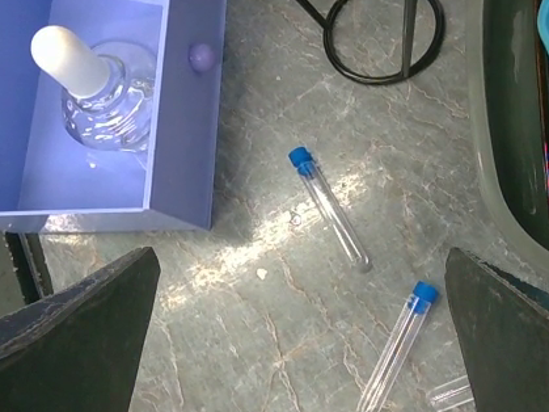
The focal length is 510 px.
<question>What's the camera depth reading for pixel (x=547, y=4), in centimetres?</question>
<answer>Maybe 24.8cm.</answer>
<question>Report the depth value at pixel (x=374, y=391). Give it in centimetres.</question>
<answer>It's 29.5cm away.</answer>
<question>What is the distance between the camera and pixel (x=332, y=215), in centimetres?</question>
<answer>32.6cm.</answer>
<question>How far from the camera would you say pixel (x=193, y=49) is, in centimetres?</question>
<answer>Approximately 33.6cm.</answer>
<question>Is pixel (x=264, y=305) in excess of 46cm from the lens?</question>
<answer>no</answer>
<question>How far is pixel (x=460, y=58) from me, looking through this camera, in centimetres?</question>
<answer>32.0cm from the camera.</answer>
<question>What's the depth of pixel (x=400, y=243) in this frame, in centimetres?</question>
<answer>Its depth is about 30.9cm.</answer>
